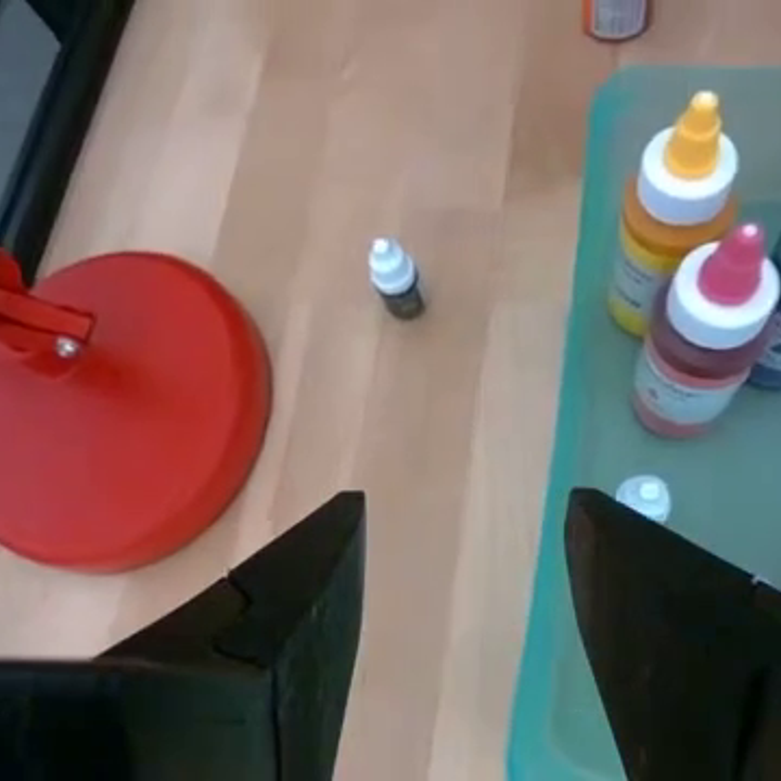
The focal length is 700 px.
In the wrist camera view, aligning the jaws with the tiny white-capped bottle takes a move of 18 mm left and 4 mm up.
